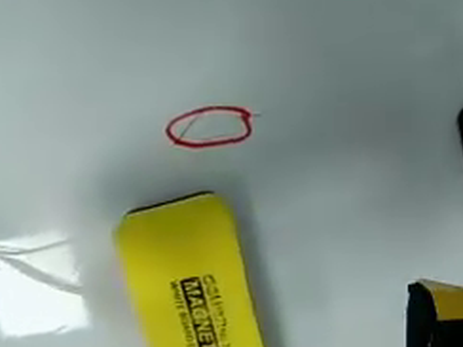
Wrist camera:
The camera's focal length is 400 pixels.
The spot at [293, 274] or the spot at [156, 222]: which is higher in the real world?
spot at [156, 222]

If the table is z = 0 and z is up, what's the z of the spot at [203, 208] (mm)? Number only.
25

